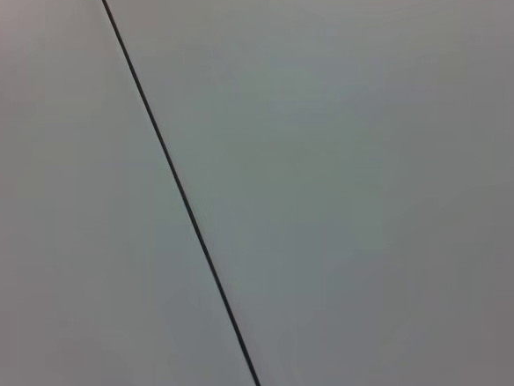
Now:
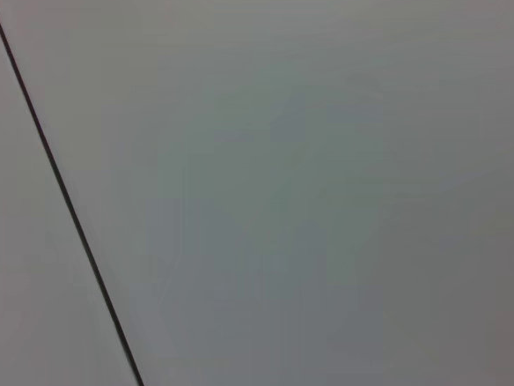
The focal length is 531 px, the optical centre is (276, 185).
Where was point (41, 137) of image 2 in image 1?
[177, 181]
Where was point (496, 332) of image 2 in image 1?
out of view
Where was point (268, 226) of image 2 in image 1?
[366, 257]
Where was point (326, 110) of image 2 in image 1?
[416, 155]
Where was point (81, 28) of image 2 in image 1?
[206, 91]
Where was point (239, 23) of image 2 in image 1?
[336, 81]
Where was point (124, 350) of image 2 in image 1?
[248, 360]
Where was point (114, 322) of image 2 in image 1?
[240, 336]
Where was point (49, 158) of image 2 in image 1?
[184, 199]
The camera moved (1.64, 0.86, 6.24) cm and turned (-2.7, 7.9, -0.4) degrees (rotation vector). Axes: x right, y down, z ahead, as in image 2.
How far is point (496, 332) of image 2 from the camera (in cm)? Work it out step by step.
In image 1: out of view, so can't triangulate
Depth by eye ≈ 32.5 cm
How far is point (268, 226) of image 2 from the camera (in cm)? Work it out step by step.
In image 1: (366, 257)
Lens distortion: small
Corrected for the turn = (366, 257) rotated by (2.7, -7.9, 0.4) degrees = (291, 231)
Disparity in x = 291 - 268 = 23 px
Pixels from centre = 291 - 276 = 15 px
Depth = (focal length × move right - pixels from centre × move ahead) / disparity = (531 × 1.64 - 15 × 6.24) / 23 = (870.84 - 93.6) / 23 = 777.24 / 23 = 33.8 cm
